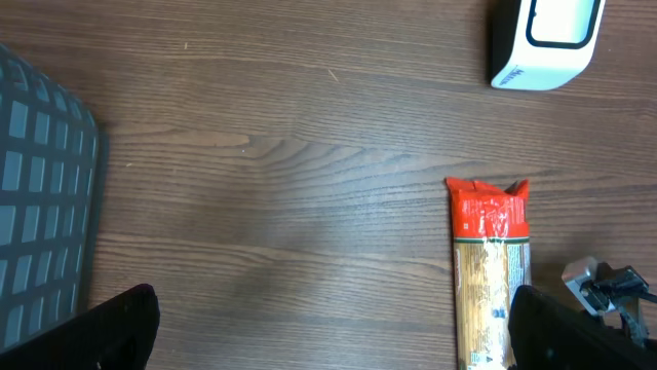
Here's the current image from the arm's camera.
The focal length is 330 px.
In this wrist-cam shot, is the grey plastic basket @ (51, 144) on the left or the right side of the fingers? left
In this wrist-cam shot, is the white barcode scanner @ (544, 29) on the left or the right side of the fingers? right
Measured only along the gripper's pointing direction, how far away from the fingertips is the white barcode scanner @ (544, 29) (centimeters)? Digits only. 31.2
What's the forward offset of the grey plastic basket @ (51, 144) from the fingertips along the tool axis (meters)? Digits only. 0.188
